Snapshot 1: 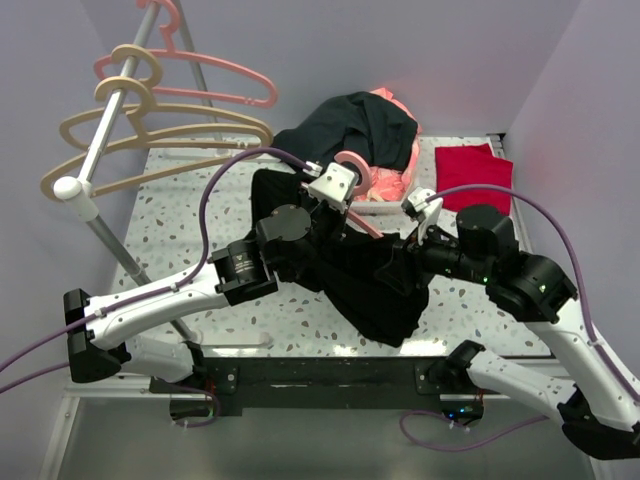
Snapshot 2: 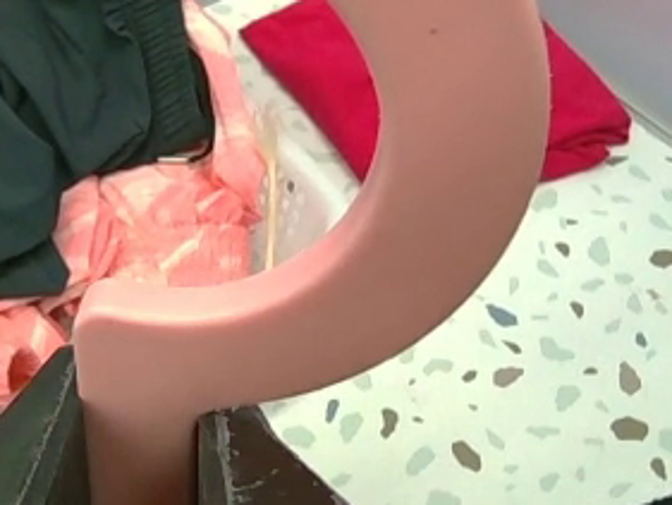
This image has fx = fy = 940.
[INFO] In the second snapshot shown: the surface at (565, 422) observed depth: 575 mm
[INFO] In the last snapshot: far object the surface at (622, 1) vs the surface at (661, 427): the surface at (622, 1)
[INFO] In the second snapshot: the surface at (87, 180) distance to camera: 556 mm
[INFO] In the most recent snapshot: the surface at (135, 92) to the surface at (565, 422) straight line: 327 mm
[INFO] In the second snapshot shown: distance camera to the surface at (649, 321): 624 mm
